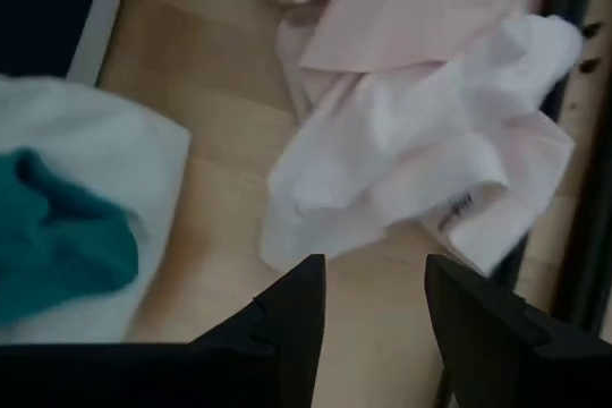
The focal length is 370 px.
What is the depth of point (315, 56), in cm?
18.5
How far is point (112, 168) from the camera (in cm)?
17.6
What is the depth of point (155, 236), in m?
0.184
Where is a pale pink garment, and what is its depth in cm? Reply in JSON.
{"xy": [428, 149], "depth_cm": 17.6}
